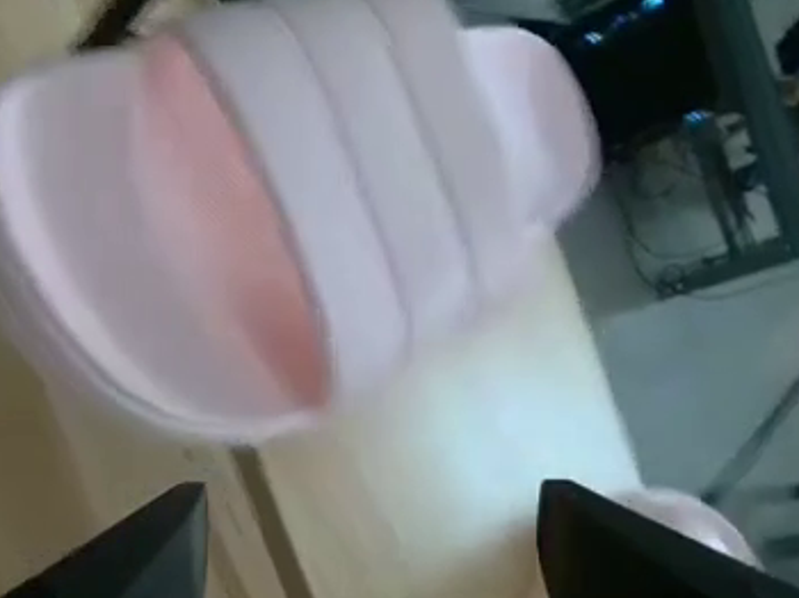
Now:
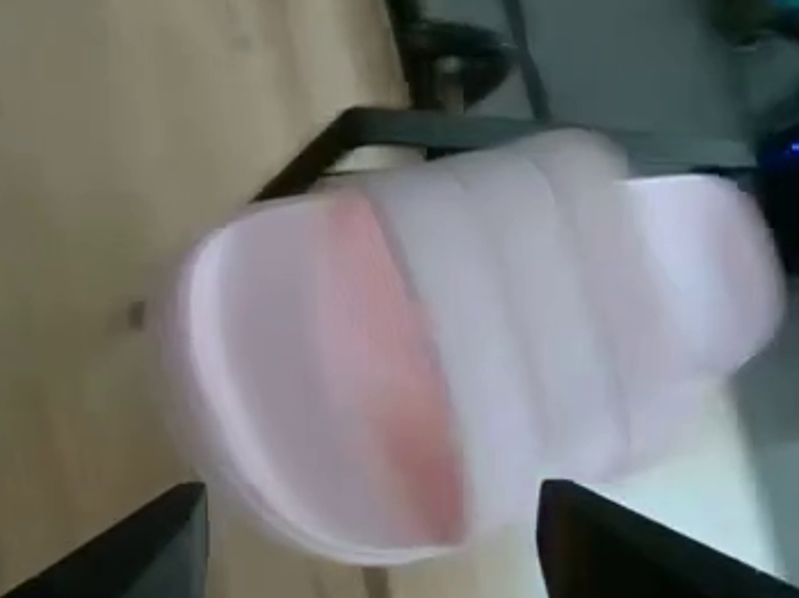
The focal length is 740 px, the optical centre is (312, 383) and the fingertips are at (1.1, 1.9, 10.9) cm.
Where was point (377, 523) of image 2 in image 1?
[236, 394]
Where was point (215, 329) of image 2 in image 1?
[27, 195]
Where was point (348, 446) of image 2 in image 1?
[192, 313]
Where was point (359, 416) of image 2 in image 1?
[200, 280]
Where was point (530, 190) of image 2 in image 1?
[362, 25]
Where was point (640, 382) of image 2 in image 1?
[484, 227]
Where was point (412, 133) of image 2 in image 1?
out of view
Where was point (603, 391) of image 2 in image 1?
[452, 237]
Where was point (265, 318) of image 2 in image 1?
[91, 183]
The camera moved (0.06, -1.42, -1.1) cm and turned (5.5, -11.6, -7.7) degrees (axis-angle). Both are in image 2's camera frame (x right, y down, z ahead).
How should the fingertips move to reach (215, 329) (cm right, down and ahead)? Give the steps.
Same point in image 1: (27, 195)
Lens distortion: small
Corrected for the turn = (27, 195) rotated by (-5.5, 11.6, 7.7) degrees = (213, 252)
Parallax in y = 252 − 329 = -77 px
Pixels from centre = 252 − 383 = -131 px
Depth = (focal length × move down − pixels from centre × move ahead) ÷ parallax = (740 × (-1.42) − (-131) × (-1.1)) ÷ (-77) = (-1050.8 − 144.1) ÷ (-77) = -1194.9 ÷ (-77) = 15.5 cm
Right of the camera = (x − centre x) × depth ÷ focal length = (215 − 312) × 15.5 ÷ 740 = -2.0 cm
Down from the camera = (y − centre y) × depth ÷ focal length = (329 − 383) × 15.5 ÷ 740 = -1.1 cm
Offset = (right, down, depth) − fingertips = (-2.0, -1.1, 15.5) − (1.1, 1.9, 10.9) = (-3.1, -3.0, 4.6) cm
Is that point where the fingertips would close? no
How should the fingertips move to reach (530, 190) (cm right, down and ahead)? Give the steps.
Same point in image 1: (362, 25)
Lens distortion: small
Corrected for the turn = (362, 25) rotated by (-5.5, 11.6, 7.7) degrees = (555, 116)
Parallax in y = 116 − 190 = -74 px
Pixels from centre = 116 − 383 = -267 px
Depth = (focal length × move down − pixels from centre × move ahead) ÷ parallax = (740 × (-1.42) − (-267) × (-1.1)) ÷ (-74) = (-1050.8 − 293.7) ÷ (-74) = -1344.5 ÷ (-74) = 18.2 cm
Right of the camera = (x − centre x) × depth ÷ focal length = (530 − 312) × 18.2 ÷ 740 = 5.4 cm
Down from the camera = (y − centre y) × depth ÷ focal length = (190 − 383) × 18.2 ÷ 740 = -4.7 cm
Offset = (right, down, depth) − fingertips = (5.4, -4.7, 18.2) − (1.1, 1.9, 10.9) = (4.3, -6.6, 7.3) cm
Is that point where the fingertips would close? no
